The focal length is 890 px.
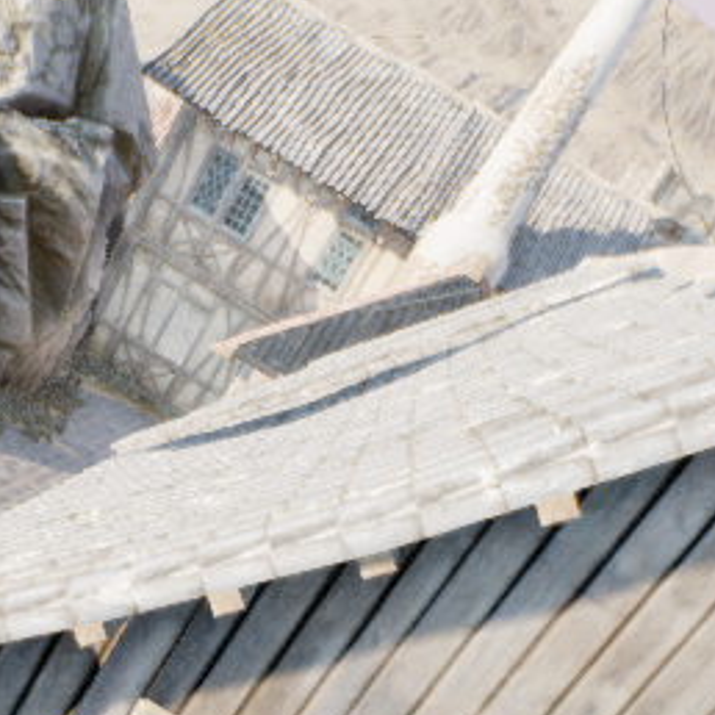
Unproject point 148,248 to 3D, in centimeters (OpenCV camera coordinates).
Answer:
(-458, -227, 1944)

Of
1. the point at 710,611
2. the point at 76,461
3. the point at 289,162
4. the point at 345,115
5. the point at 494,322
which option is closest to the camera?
the point at 710,611

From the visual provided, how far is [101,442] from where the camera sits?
614 inches

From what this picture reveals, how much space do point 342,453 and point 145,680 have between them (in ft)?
4.87

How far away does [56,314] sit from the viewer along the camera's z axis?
15314mm

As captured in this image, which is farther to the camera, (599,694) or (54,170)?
(54,170)

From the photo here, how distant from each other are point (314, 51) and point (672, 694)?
20.1 meters

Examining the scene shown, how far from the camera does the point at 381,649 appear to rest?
251 centimetres

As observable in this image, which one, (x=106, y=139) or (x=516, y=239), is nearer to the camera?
(x=106, y=139)

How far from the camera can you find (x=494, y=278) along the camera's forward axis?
18.1 m

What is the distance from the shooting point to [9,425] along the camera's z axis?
13.9 meters

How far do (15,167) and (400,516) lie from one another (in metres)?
13.5

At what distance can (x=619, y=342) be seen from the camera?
386 cm

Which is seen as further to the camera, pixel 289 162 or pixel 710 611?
pixel 289 162

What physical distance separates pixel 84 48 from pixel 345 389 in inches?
416

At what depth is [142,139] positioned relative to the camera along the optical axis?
16.3 metres

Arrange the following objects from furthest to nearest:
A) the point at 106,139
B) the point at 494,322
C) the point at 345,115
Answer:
the point at 345,115 > the point at 106,139 > the point at 494,322

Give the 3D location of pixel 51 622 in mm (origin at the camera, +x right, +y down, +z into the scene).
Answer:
(-849, 729, 2282)

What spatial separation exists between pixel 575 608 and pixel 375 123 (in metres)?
18.7

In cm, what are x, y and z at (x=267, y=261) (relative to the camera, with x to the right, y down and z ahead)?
(-200, -189, 1932)

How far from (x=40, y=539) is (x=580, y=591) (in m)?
2.17

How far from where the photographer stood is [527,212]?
1835 cm

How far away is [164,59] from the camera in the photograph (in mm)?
19182
